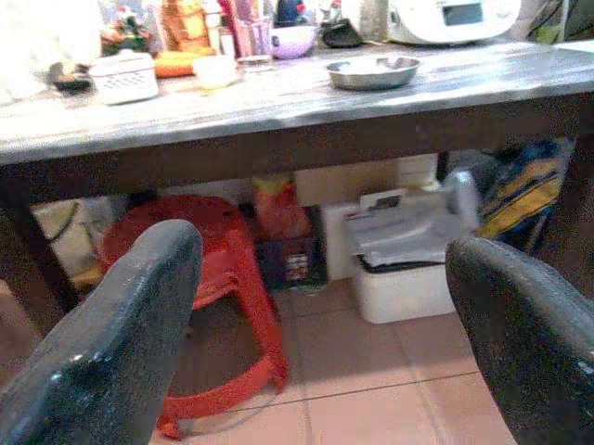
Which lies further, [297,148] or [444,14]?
[444,14]

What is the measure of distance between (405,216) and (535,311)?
3.410ft

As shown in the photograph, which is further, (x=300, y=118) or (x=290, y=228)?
(x=290, y=228)

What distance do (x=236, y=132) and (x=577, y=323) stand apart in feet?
1.59

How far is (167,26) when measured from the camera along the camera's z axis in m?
0.95

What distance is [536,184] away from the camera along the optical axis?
3.153ft

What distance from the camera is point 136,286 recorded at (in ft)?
0.22

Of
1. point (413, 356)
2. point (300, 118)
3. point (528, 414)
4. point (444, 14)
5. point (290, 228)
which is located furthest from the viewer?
point (290, 228)

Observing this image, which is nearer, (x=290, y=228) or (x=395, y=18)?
(x=395, y=18)

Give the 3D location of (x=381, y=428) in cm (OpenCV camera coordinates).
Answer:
(18.8, 47.4, 86.1)

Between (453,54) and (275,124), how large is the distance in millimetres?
524

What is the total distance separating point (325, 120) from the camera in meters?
0.51

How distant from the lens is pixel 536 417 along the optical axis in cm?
6.8

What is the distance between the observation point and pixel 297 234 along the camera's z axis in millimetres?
1208

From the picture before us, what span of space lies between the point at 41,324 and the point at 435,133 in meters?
0.77

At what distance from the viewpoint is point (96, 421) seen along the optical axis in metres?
0.06

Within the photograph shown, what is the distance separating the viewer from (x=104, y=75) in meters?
0.62

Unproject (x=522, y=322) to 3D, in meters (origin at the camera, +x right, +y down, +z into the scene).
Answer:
(0.042, 0.019, 0.070)

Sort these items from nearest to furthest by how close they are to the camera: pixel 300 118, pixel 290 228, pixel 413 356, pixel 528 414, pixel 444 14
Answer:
pixel 528 414 < pixel 300 118 < pixel 444 14 < pixel 413 356 < pixel 290 228

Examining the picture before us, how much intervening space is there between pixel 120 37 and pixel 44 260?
0.55 meters

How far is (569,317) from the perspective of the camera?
0.06m

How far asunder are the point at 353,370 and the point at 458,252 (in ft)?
3.20

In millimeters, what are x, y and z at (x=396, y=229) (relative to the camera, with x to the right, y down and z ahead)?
(264, 19, 1029)
